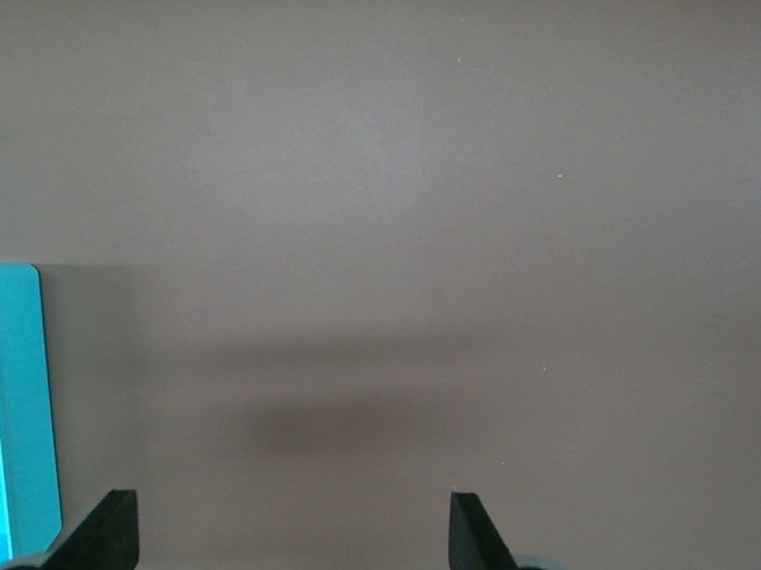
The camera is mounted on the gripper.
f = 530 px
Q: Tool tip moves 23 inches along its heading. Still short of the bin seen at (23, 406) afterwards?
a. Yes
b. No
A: b
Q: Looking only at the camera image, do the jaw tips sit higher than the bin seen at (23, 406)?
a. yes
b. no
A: b
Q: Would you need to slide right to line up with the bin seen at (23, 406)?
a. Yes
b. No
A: b
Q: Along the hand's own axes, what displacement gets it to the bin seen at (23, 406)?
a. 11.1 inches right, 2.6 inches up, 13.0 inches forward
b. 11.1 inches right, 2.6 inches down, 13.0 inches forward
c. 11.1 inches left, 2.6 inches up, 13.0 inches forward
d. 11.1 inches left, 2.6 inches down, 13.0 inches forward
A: d
